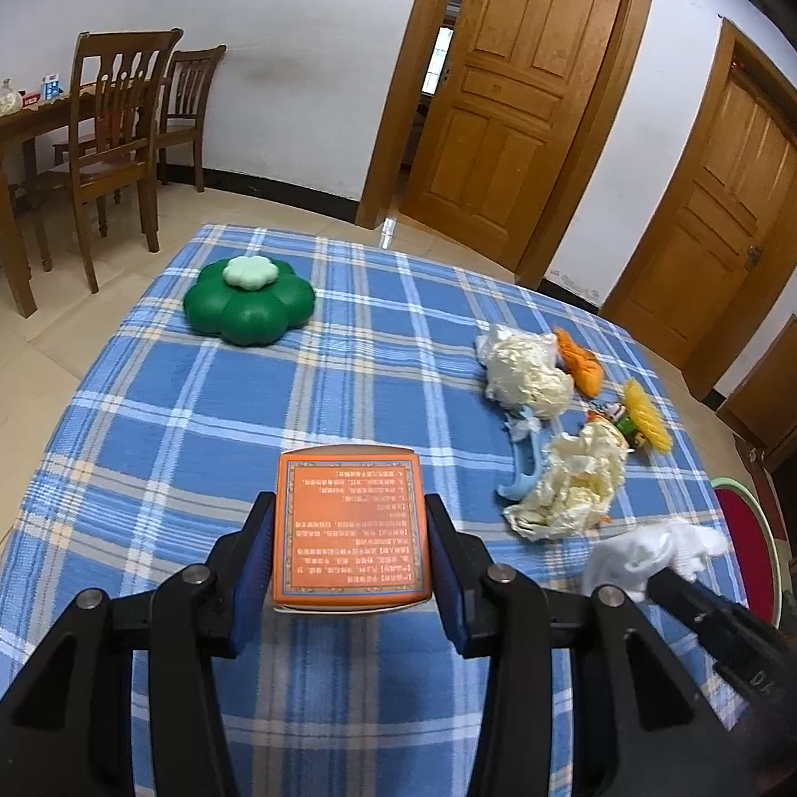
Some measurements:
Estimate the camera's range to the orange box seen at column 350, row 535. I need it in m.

0.098 m

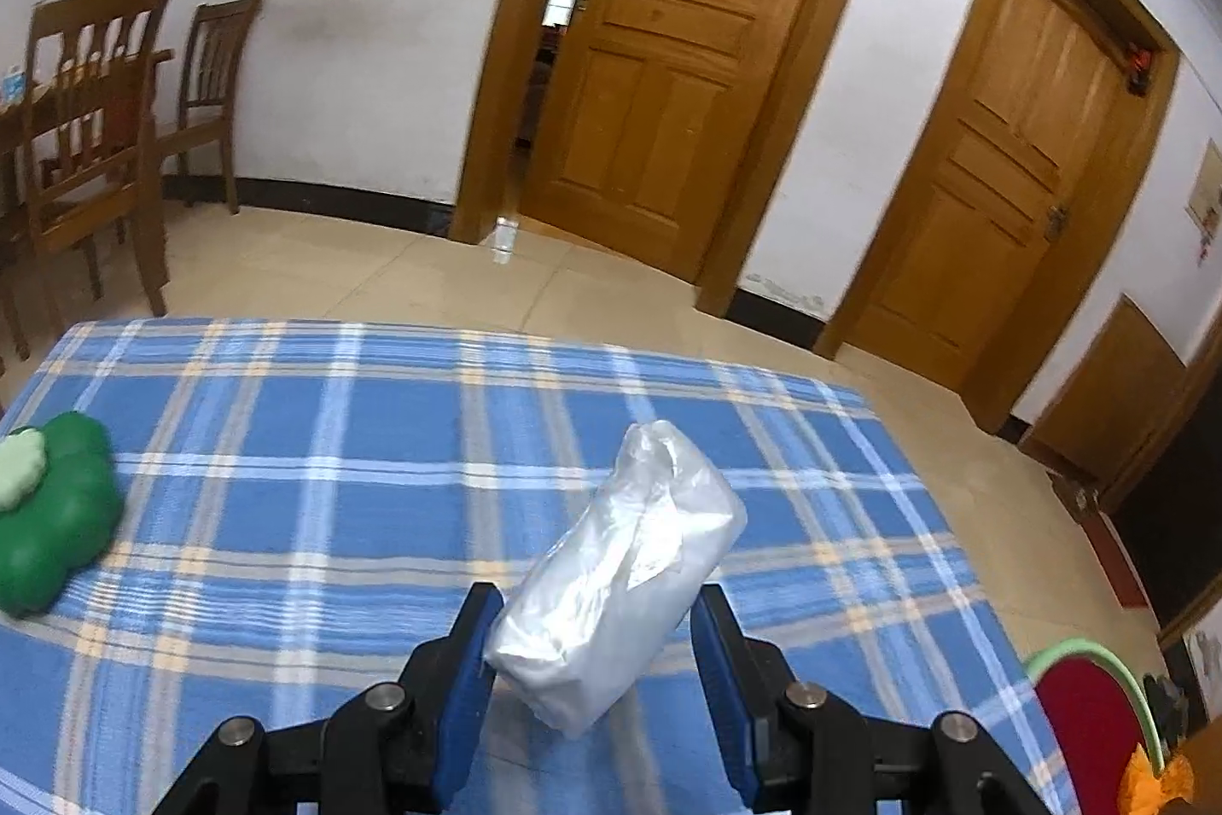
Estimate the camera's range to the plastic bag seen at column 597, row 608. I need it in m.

0.097 m

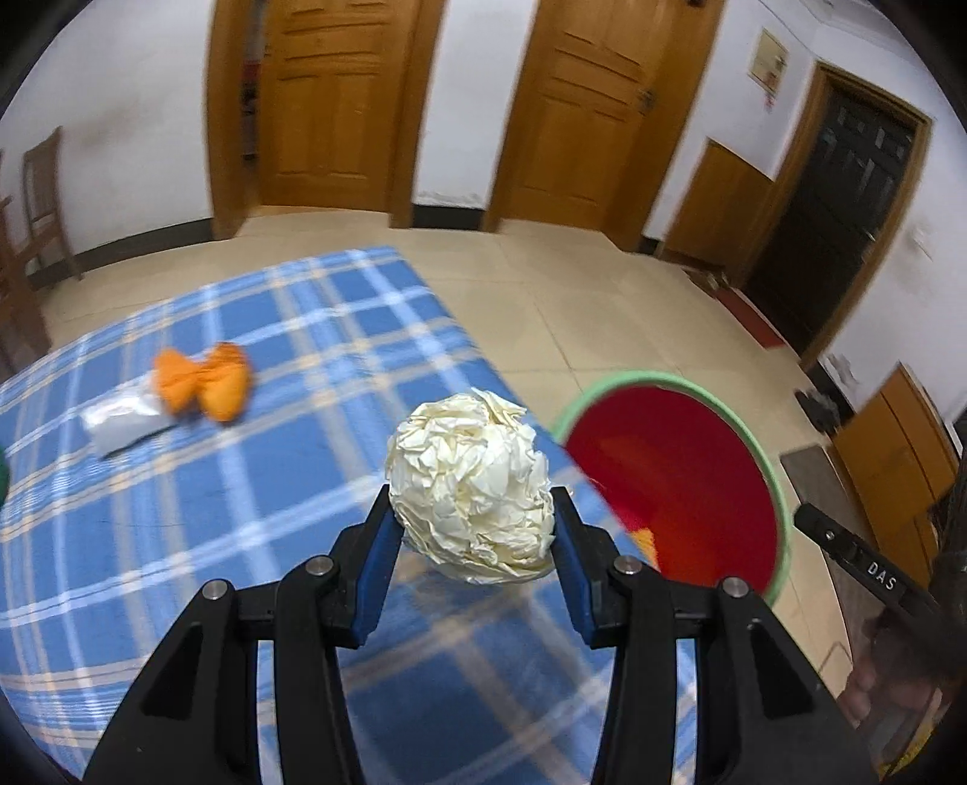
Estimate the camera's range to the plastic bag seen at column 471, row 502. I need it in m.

0.088 m

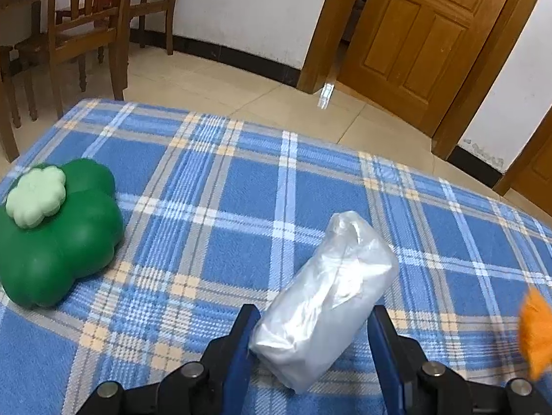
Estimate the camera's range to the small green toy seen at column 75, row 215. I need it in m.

0.110 m

